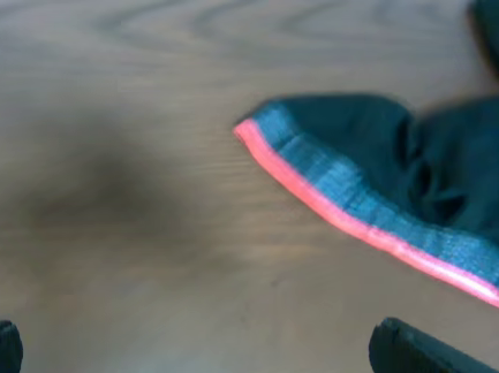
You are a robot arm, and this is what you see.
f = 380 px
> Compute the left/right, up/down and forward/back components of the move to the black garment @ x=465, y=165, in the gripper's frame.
Right: 11.0in, down: 2.3in, forward: 11.7in
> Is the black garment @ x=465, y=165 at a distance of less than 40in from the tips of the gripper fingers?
Yes
